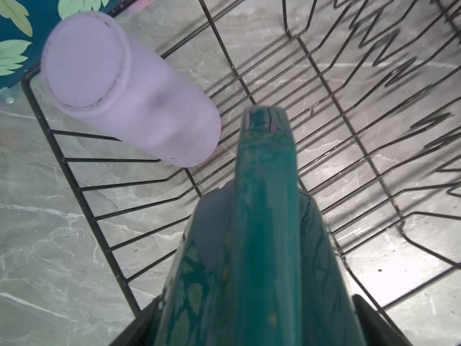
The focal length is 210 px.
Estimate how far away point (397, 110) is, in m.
0.25
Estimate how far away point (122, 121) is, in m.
0.14
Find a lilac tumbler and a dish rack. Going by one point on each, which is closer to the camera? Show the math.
Lilac tumbler: at (113, 86), depth ≈ 12.1 cm
Dish rack: at (369, 31), depth ≈ 25.4 cm
Compare the depths: 12.1 < 25.4
Answer: lilac tumbler
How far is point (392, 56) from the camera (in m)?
0.25
